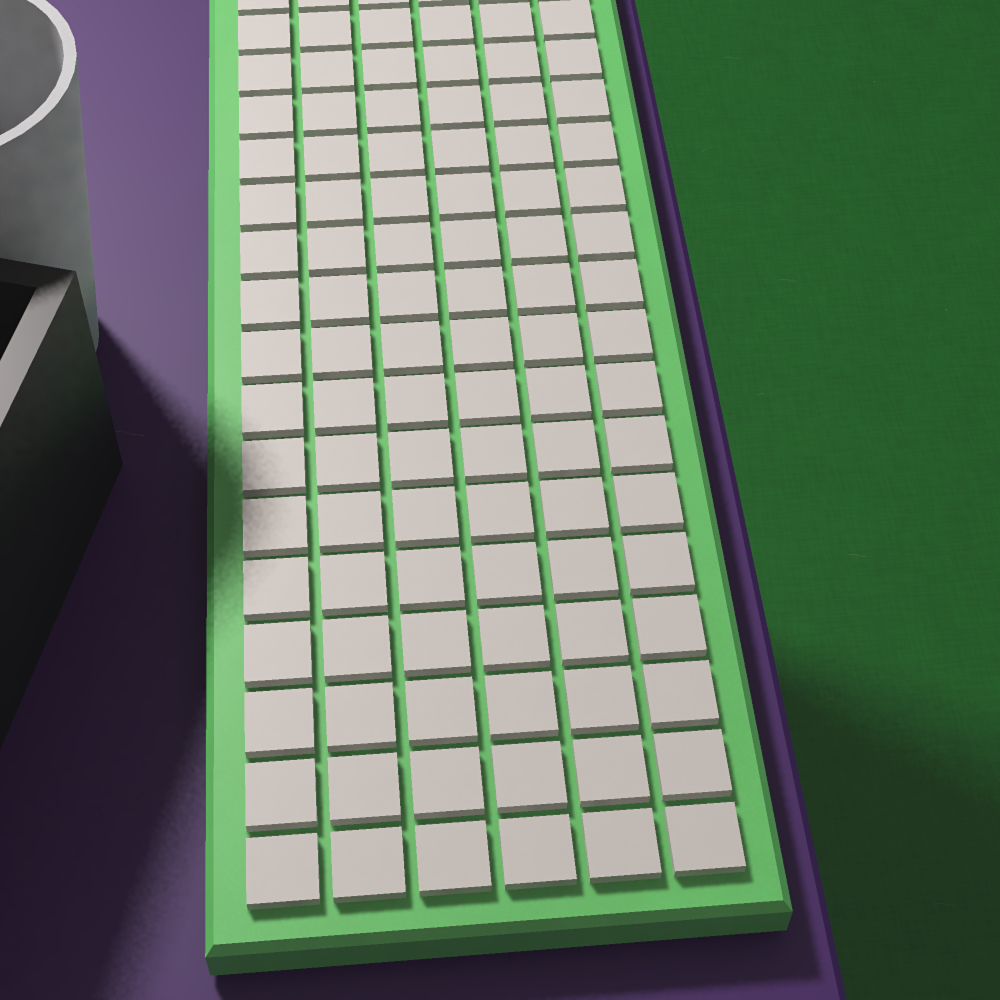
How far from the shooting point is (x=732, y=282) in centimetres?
167.4

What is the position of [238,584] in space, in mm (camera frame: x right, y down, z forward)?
(-65, 21, 468)

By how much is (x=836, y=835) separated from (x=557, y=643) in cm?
94.5

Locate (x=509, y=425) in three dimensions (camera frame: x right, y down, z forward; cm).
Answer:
(0.2, -2.0, 49.5)

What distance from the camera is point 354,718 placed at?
442mm

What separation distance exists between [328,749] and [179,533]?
86mm

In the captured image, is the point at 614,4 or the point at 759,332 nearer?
the point at 614,4

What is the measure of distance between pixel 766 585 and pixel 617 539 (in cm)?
102.1

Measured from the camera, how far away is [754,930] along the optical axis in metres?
0.43

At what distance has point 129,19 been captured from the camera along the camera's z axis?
0.62 metres

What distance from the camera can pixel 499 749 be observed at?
0.44 metres

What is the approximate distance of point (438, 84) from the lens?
0.58 meters

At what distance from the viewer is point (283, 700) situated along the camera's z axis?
44.5cm

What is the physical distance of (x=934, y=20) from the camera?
1892 millimetres

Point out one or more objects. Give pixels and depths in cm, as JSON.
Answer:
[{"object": "keyboard", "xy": [457, 506], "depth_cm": 48.3}]

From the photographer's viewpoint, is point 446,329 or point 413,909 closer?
point 413,909

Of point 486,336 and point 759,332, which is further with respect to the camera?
point 759,332

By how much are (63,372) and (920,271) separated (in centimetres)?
133.6
